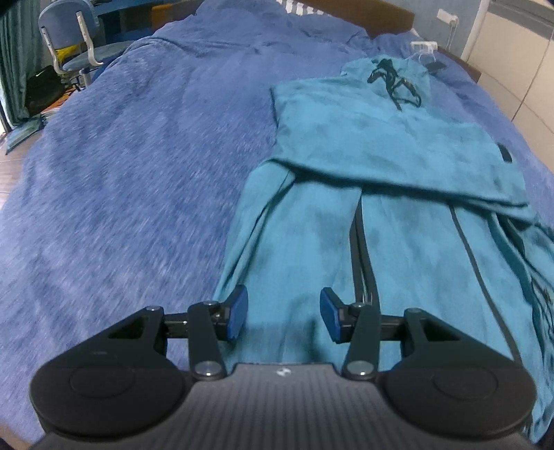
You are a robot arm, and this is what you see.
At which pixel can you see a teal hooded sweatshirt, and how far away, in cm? (x=381, y=138), 38 cm
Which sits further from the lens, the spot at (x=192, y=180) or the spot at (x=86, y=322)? The spot at (x=192, y=180).
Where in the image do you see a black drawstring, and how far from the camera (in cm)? (x=395, y=81), 56 cm
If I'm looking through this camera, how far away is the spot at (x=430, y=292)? 25 cm.
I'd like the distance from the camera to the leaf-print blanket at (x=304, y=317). Not in frame.
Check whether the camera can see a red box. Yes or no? No.
